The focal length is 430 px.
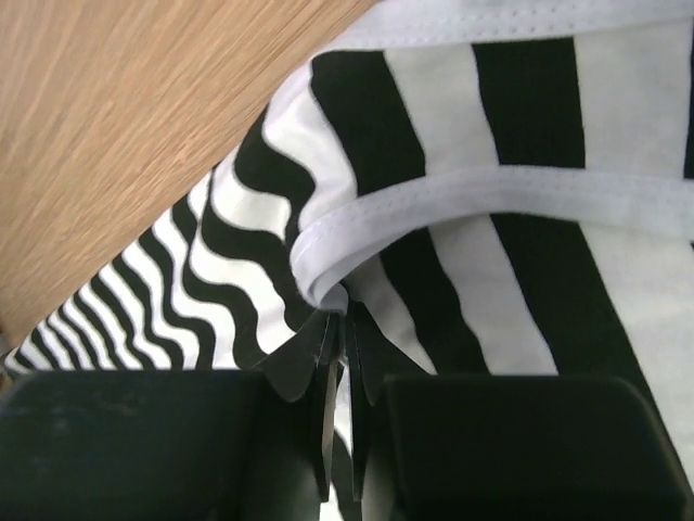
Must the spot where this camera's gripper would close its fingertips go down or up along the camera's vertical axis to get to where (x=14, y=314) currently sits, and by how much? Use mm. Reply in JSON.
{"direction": "down", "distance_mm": 35}

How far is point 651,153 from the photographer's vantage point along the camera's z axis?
96 millimetres

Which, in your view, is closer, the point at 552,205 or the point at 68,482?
the point at 68,482

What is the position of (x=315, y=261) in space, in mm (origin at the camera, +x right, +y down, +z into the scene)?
(-11, 0, 144)

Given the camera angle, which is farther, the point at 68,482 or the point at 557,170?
the point at 557,170

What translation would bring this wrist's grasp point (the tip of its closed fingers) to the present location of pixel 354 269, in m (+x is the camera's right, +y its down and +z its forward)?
(0.005, -0.015, -0.003)

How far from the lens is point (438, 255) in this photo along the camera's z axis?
0.432 ft

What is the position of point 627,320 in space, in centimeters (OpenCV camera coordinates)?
(7.2, 1.6, 10.9)

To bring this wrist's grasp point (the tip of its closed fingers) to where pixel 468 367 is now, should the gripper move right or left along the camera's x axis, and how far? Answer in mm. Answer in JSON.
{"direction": "right", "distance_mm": 42}

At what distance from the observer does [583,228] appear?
108mm

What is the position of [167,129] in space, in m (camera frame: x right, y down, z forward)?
(-0.081, -0.058, 0.188)

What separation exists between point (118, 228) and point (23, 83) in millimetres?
114

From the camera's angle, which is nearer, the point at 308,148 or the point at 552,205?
the point at 552,205

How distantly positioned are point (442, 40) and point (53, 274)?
0.332m

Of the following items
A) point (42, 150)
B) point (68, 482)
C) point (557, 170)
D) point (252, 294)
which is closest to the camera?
point (68, 482)

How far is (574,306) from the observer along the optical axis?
0.379 feet

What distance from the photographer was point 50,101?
24.4 cm

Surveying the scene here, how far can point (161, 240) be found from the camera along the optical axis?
0.705ft

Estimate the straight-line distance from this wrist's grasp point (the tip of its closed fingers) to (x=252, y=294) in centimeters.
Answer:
5.5

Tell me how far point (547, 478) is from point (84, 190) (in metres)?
0.287

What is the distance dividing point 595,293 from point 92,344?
0.326 m

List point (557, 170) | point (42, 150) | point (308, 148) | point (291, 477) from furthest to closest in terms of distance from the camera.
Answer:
point (42, 150) > point (308, 148) > point (557, 170) > point (291, 477)

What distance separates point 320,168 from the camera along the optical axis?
0.143m

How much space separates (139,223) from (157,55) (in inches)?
3.44

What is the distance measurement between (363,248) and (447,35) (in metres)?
0.065

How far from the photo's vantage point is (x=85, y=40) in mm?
205

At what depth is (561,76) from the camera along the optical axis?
0.101 m
